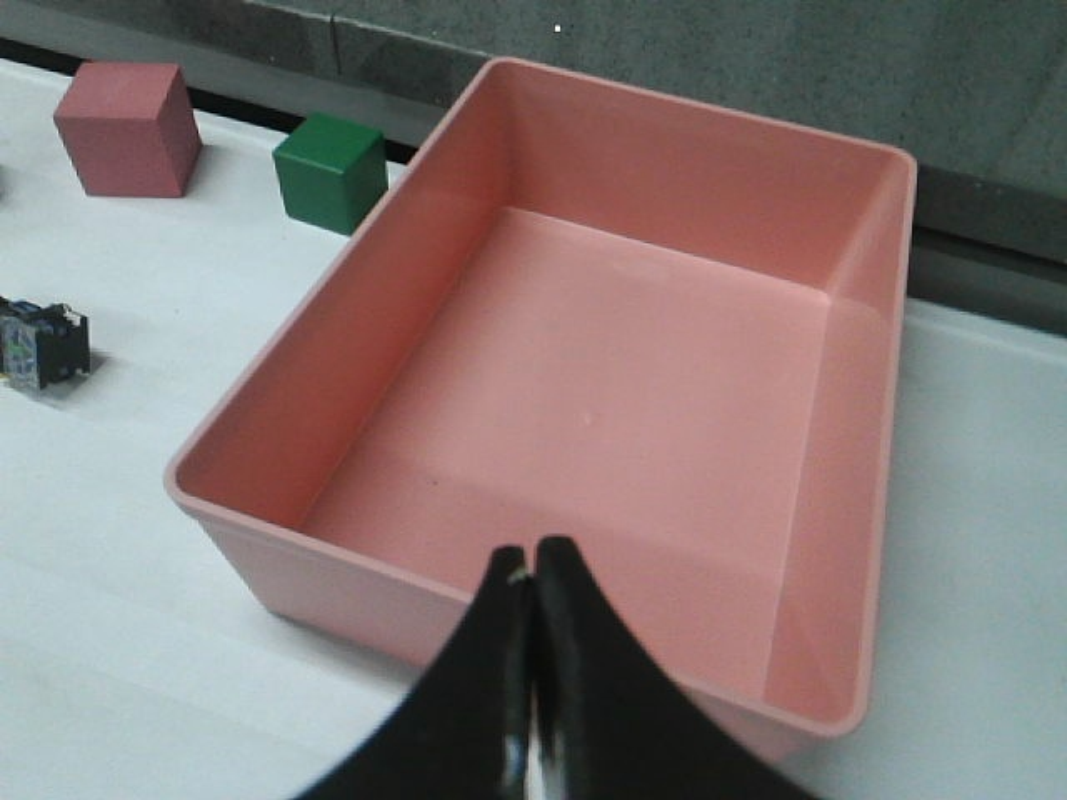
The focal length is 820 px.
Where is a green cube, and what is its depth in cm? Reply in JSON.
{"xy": [330, 159], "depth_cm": 48.9}
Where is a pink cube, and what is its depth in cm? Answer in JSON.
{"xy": [124, 115], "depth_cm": 48.5}
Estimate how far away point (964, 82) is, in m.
0.506
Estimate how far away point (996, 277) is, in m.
0.493
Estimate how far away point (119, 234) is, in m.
0.509
